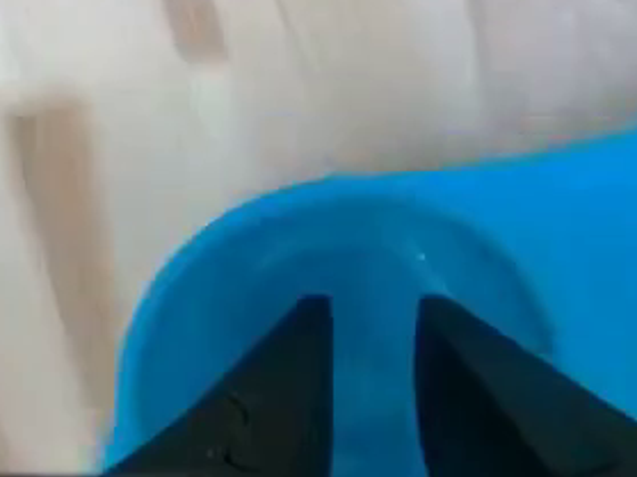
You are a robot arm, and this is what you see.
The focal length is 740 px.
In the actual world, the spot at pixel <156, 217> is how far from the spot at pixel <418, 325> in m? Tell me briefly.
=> 0.060 m or so.
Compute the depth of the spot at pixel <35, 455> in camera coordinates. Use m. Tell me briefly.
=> I'd say 0.145 m.
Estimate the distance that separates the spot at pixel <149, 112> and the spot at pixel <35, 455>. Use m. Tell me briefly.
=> That's roughly 0.071 m.
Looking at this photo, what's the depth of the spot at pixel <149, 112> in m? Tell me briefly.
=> 0.134 m or so.
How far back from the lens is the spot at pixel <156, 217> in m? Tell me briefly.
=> I'd estimate 0.137 m.
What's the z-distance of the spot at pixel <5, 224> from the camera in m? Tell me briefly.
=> Somewhere near 0.138 m.
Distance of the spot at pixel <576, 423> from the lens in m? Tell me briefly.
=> 0.068 m or so.
